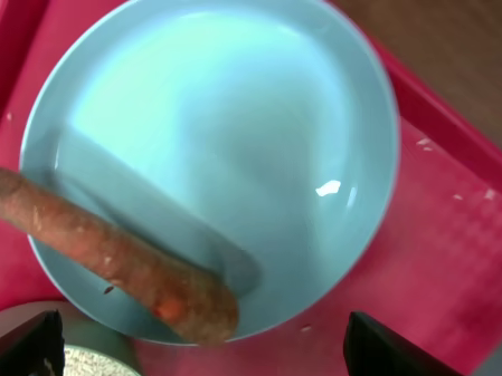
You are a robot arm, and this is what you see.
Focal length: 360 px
required lateral move for the tray at pixel column 457, row 268 = right
in-plane offset from the gripper axis to the plate at pixel column 211, row 133 (centimeters; count right and down as positive) = (0, -2)
the plate at pixel column 211, row 133 forward separation from fingertips along the gripper's axis (centimeters) = 11
